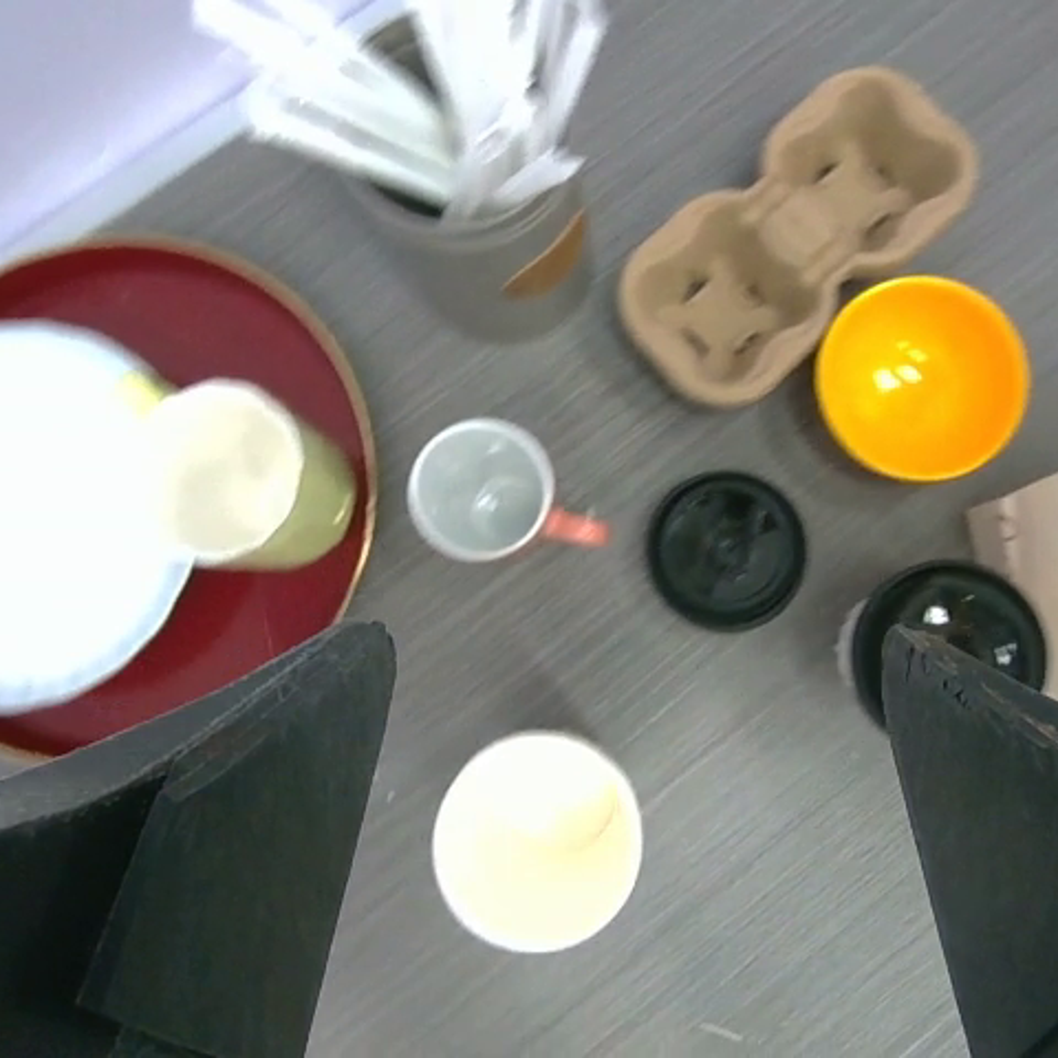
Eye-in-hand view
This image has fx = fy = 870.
**Question:** In this picture, how far from the camera is the white plate, in centimetres? Just the number.
**Answer:** 47.9

**Question:** How about the orange bowl, does it exceed 6.6 cm across?
**Answer:** yes

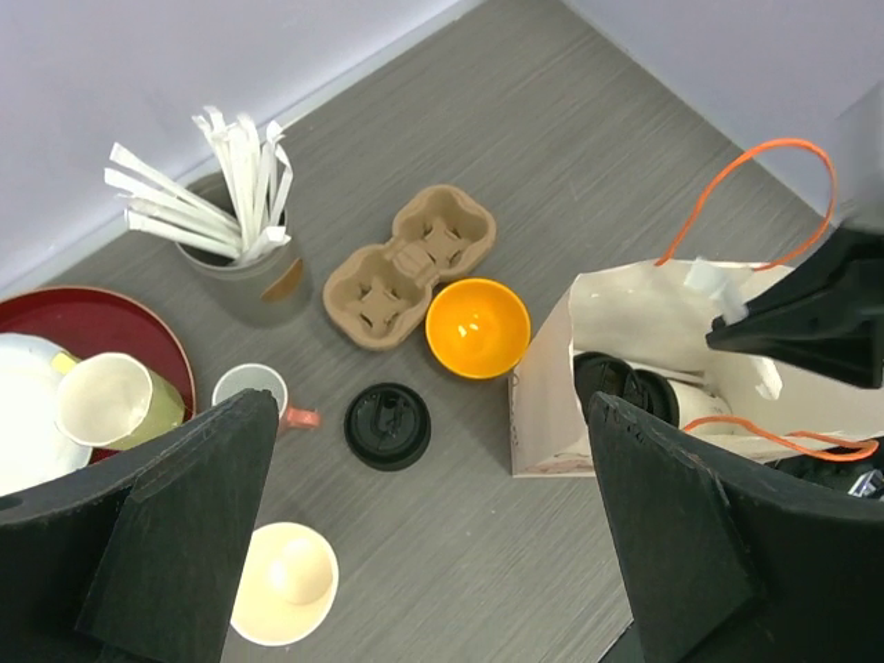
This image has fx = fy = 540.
**Question:** In this picture, how far from the camera is the yellow bowl, in centimetres? Just the number.
**Answer:** 60.9

**Question:** How about the yellow bowl, does it exceed 20 cm across?
**Answer:** no

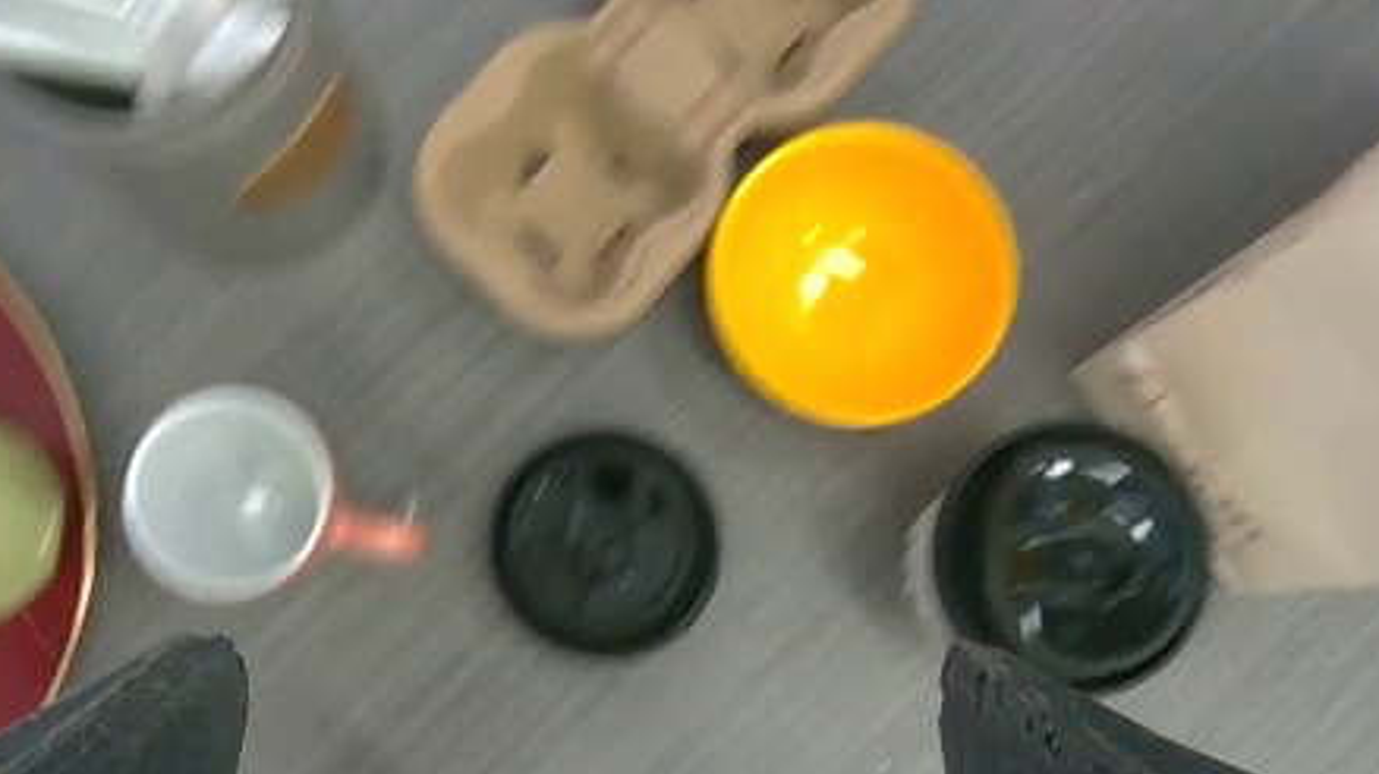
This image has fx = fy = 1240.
**Question:** In this picture, how far from the camera is the orange bowl, in centimetres? Just the number.
**Answer:** 48.6

